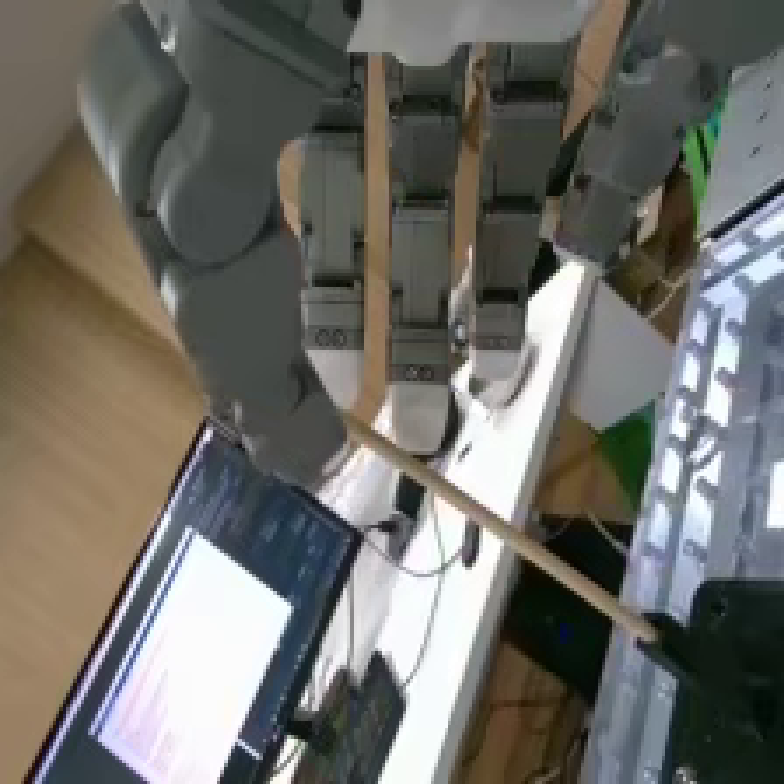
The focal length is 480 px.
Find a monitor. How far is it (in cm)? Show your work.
Pixel: (201, 659)
Edge pixels: (117, 600), (301, 692)
Apparent span = √((301 − 117)² + (692 − 600)²) = 206 px
Actual span ≈ 32.6 cm
Depth = focal length × actual span ÷ apparent span = 480 × 32.6 ÷ 206 = 76.0 cm
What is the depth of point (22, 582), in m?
2.172
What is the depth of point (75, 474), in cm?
228.0
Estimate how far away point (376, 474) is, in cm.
94.1
